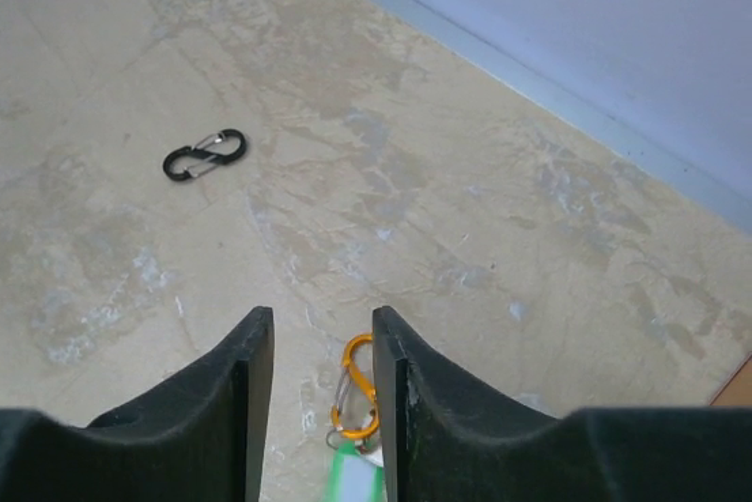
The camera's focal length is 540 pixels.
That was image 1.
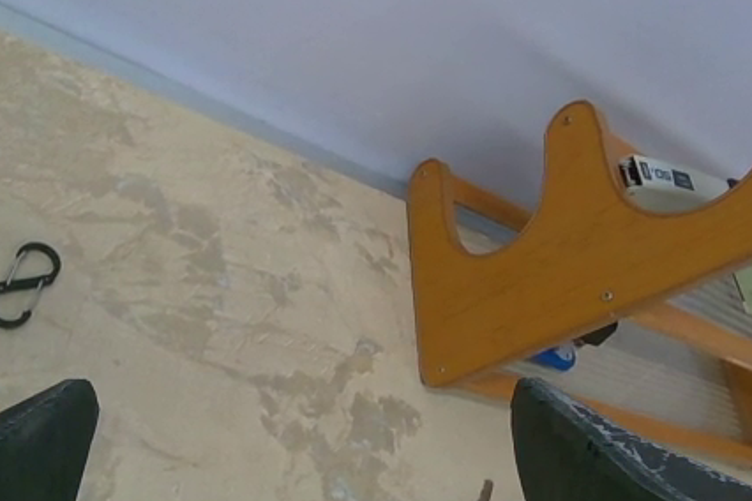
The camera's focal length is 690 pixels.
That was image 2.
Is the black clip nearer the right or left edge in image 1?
Left.
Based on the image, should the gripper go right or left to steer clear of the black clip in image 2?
Right.
